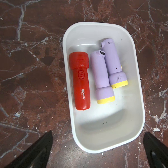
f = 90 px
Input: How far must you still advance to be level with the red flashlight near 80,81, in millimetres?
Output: 124 mm
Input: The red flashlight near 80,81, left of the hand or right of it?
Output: Left
